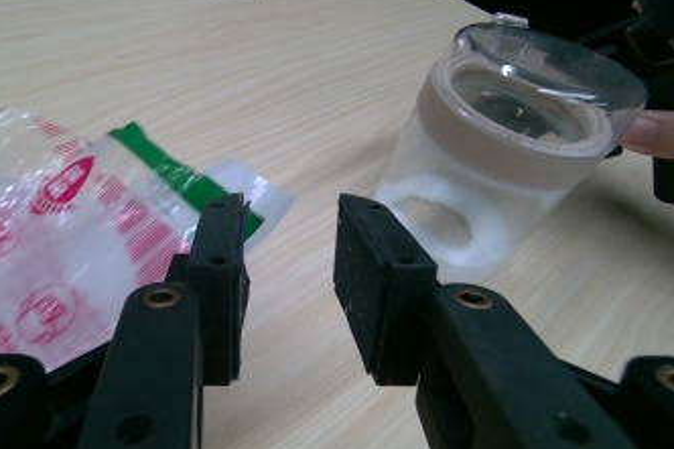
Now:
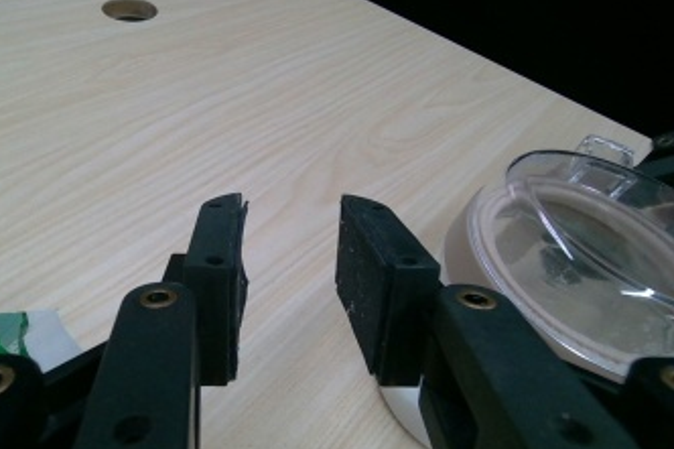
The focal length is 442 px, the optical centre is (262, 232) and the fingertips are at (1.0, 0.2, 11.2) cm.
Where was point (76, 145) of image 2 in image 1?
[191, 85]
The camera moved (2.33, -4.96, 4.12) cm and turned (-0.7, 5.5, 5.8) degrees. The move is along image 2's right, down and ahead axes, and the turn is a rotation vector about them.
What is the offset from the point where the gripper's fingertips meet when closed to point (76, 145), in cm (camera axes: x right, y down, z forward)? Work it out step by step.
Match in image 1: (191, 85)
Lens distortion: small
Without the rotation = (191, 85) rotated by (0.7, -5.5, -5.8) degrees = (131, 86)
Shift in y = 86 - 145 = -59 px
Pixels from centre = 86 - 232 = -146 px
Depth = (focal length × move down - pixels from centre × move ahead) / shift = (442 × (-4.96) - (-146) × 4.12) / (-59) = (-2192.32 - (-601.52)) / (-59) = -1590.8 / (-59) = 27.0 cm
Right of the camera = (x - centre x) × depth / focal length = (76 - 262) × 27.0 / 442 = -11.4 cm
Down from the camera = (y - centre y) × depth / focal length = (145 - 232) × 27.0 / 442 = -5.3 cm
Offset = (right, down, depth) - fingertips = (-11.4, -5.3, 27.0) - (1.0, 0.2, 11.2) = (-12.4, -5.5, 15.8) cm
Between the fingers? no
